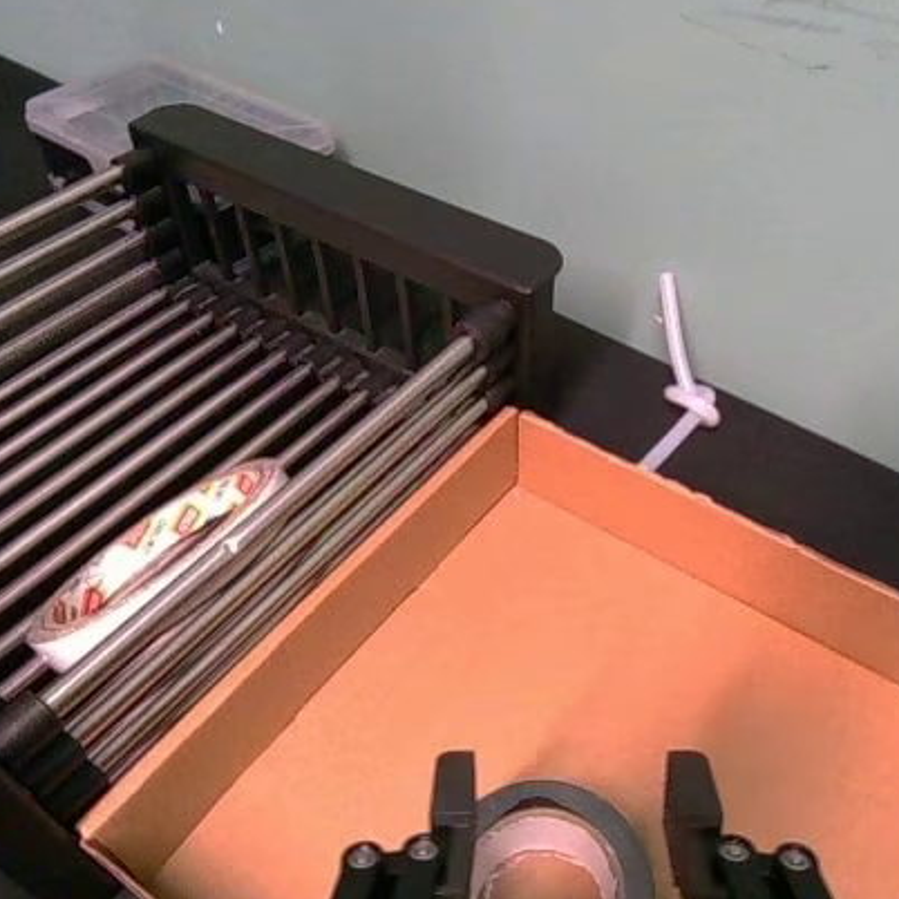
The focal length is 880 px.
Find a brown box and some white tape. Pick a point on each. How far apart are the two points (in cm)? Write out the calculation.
Brown box: at (560, 613), depth: about 31.7 cm
White tape: at (130, 569), depth: about 30.5 cm
Difference in the image plane: about 15.0 cm
Depth difference = 31.7 - 30.5 = 1.2 cm
Straight-line distance = sqrt(difference in the image plane^2 + depth difference^2) = sqrt(15.0^2 + 1.2^2) = 15.0 cm
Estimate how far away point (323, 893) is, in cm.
25.2
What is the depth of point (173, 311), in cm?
41.1
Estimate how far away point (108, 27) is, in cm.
53.5
